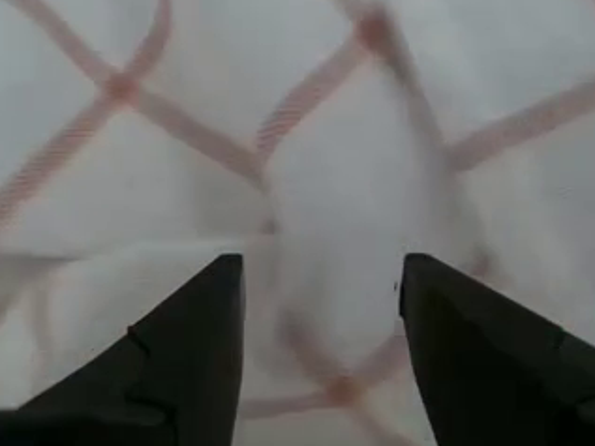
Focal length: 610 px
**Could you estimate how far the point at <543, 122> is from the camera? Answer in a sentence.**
The estimated depth of the point at <543, 122> from the camera is 136 millimeters.

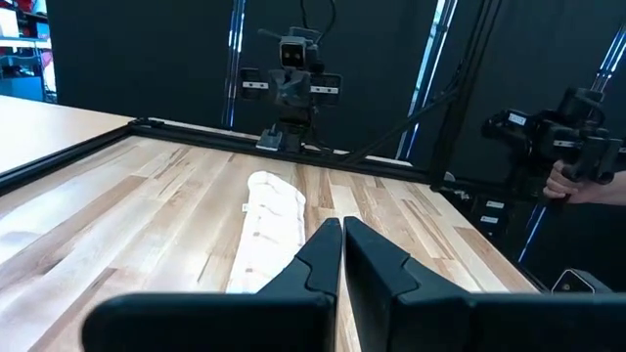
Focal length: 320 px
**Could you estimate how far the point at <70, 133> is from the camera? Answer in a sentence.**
The estimated depth of the point at <70, 133> from the camera is 649 millimeters.

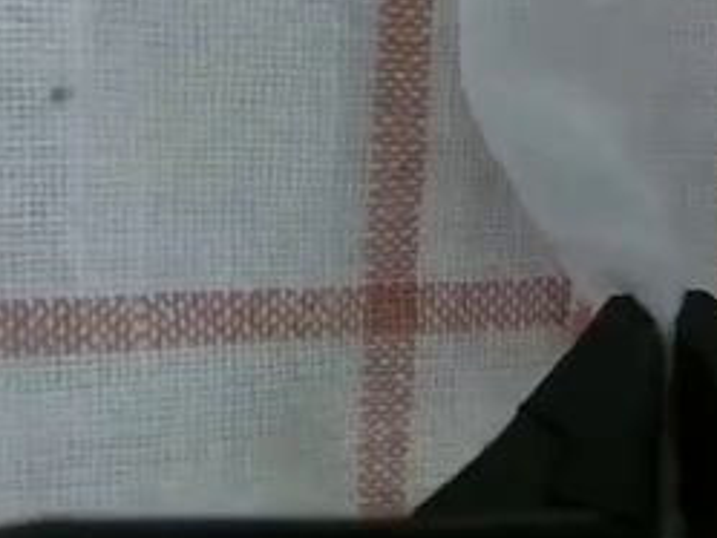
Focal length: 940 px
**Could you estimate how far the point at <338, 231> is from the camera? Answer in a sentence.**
The estimated depth of the point at <338, 231> from the camera is 117 millimeters.

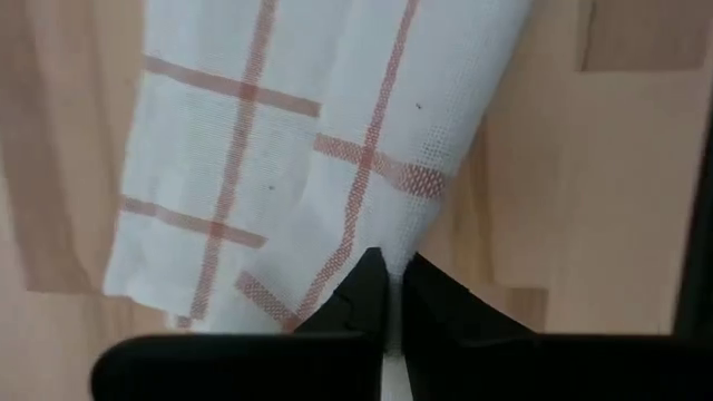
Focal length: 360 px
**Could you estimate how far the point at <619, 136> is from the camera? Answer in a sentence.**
The estimated depth of the point at <619, 136> from the camera is 142 millimeters.

